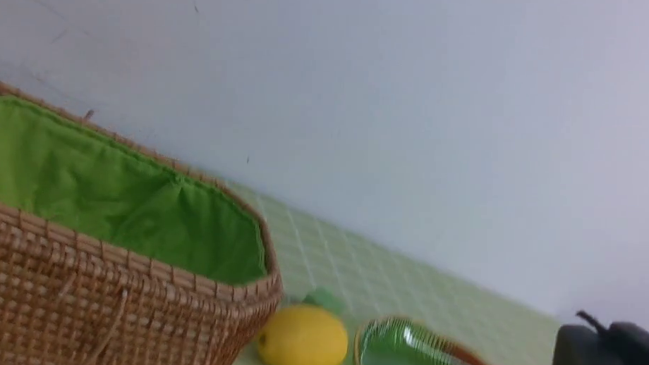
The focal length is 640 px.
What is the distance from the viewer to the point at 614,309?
111.2 cm

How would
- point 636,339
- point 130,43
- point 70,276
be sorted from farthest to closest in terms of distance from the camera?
point 130,43 → point 70,276 → point 636,339

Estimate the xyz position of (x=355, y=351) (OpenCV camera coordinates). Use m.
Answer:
(0.030, 0.165, 0.613)

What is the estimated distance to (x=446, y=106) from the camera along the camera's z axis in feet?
2.751

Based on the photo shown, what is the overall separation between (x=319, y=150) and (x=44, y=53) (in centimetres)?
33.7

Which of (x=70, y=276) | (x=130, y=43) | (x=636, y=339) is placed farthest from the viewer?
(x=130, y=43)

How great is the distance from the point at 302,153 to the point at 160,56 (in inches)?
8.47

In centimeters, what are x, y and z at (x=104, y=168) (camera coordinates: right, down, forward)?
(-16.4, -1.0, 48.5)

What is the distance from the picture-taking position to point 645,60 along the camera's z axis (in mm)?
858

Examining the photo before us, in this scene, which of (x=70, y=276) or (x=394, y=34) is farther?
(x=394, y=34)

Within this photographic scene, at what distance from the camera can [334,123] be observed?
32.48 inches

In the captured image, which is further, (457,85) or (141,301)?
(457,85)

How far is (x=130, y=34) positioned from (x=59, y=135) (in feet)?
0.943

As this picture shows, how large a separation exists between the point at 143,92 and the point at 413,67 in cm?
32.6

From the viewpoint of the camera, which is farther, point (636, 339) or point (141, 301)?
point (141, 301)

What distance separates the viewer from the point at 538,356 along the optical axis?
94.2 cm

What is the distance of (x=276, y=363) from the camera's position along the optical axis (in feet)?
1.793

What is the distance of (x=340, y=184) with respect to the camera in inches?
34.59

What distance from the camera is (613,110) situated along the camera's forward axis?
2.916 feet

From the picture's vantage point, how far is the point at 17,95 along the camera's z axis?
0.445m

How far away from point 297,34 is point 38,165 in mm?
369

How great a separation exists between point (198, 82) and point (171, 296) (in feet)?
1.432

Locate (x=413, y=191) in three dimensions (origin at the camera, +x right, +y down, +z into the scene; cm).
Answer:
(12.6, 1.3, 90.5)
